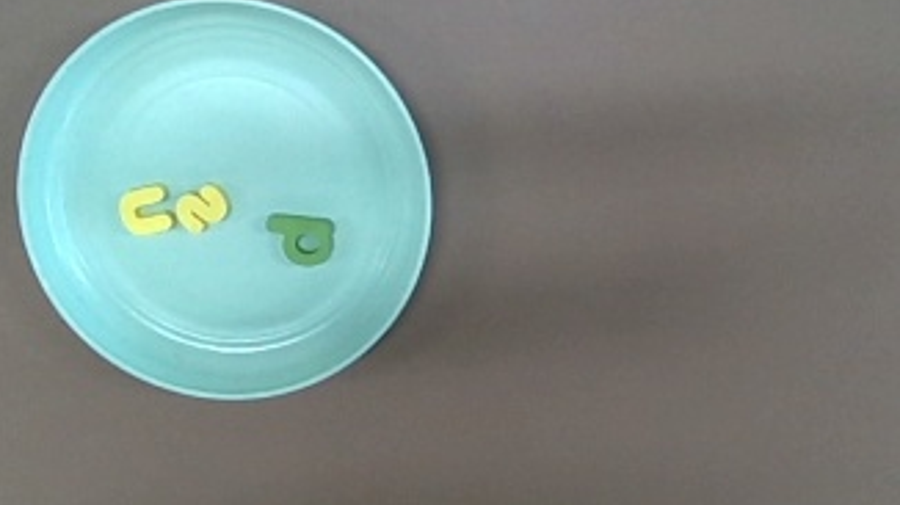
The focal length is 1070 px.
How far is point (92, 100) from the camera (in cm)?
51.8
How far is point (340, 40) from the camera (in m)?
0.495
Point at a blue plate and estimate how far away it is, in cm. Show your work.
Pixel: (227, 180)
Edge pixels: (20, 198), (429, 198)
Size in pixels = 429 - 20 = 409 px
True size ≈ 19.8 cm
Distance from the camera = focal length * true size / size in pixels = 1070 * 19.8 / 409 = 51.8 cm
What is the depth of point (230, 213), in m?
0.535
